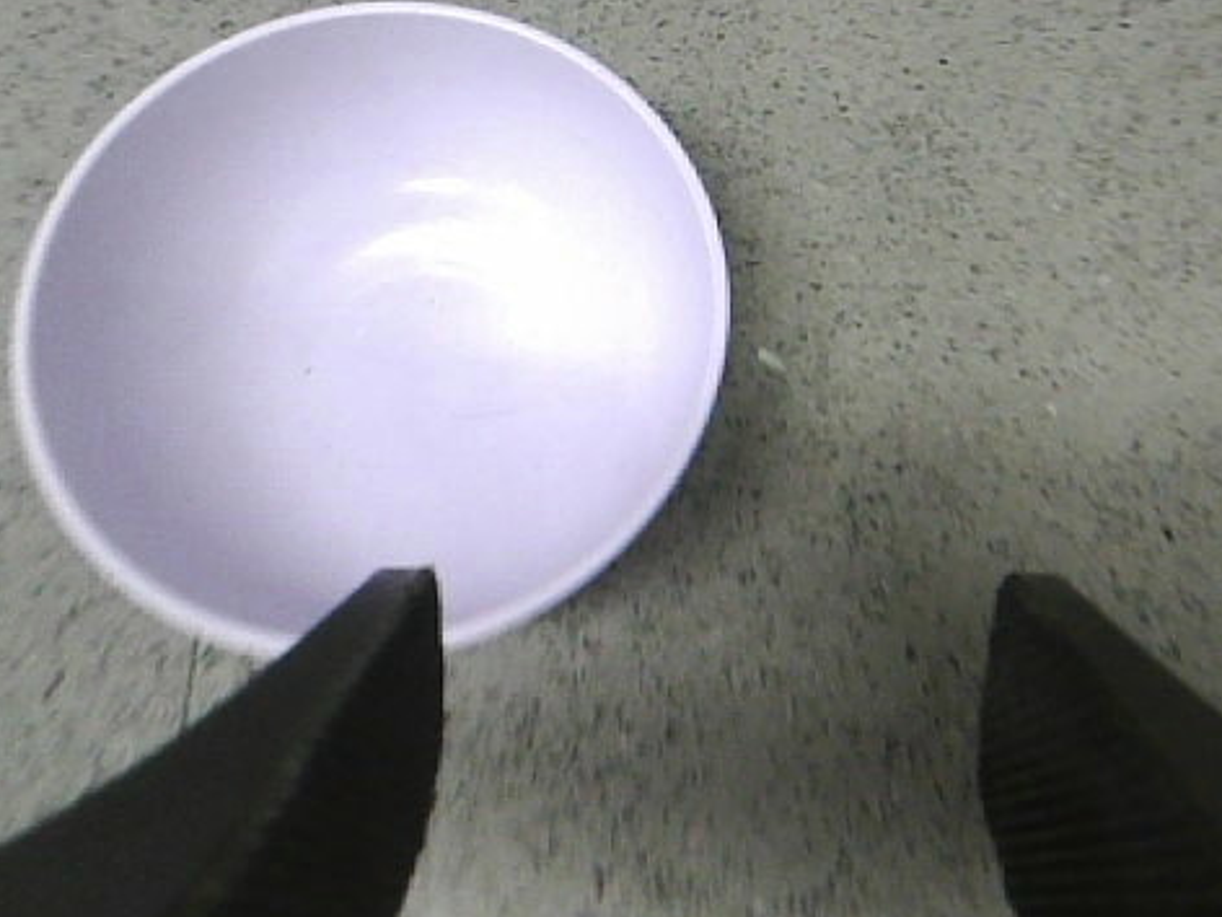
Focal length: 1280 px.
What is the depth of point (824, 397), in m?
0.305
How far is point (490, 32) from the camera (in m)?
0.270
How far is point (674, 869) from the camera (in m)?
0.266
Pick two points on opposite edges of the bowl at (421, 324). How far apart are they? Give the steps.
Actual size ≈ 13.5 cm
Endpoints: (14, 342), (725, 311)
Size in the image = √((725 − 14)² + (342 − 311)²) = 712 px
